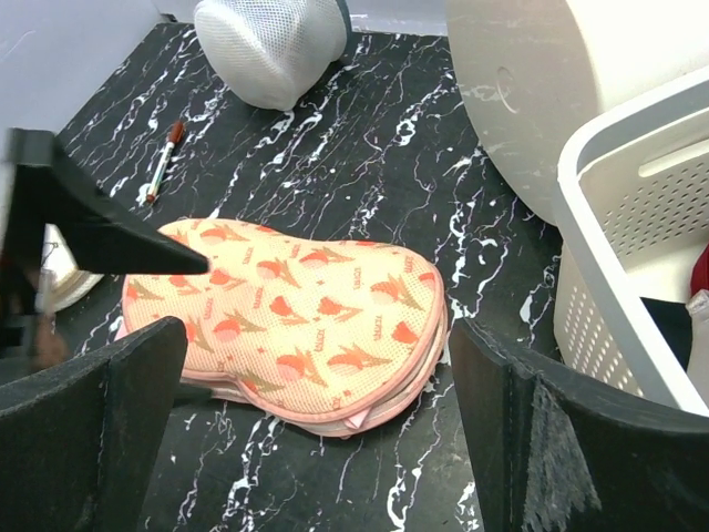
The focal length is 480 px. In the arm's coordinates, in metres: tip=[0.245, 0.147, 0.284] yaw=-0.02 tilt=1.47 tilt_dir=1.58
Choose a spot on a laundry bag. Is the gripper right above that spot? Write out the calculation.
Laundry bag: pixel (294, 310)
Going straight down, the gripper lands at: (425, 480)
Offset right in the picture ≈ -0.096 m
Offset up in the picture ≈ 0.140 m
Picture right, in the arm's axes = (cos(yaw), sin(yaw)) = (cos(-0.02), sin(-0.02)) = (1.000, -0.020)
Picture up, in the arm's axes = (-sin(yaw), cos(yaw)) = (0.020, 1.000)
Move = offset right × picture right + offset up × picture up = -0.096 × (1.000, -0.020) + 0.140 × (0.020, 1.000) = (-0.093, 0.142) m
Target = tip + move = (0.245, 0.147) + (-0.093, 0.142) = (0.152, 0.289) m
Distance to move = √((-0.093)² + 0.142²) = 0.170 m
Lined up (within 0.02 m)? 0.170 ≥ 0.02, so no
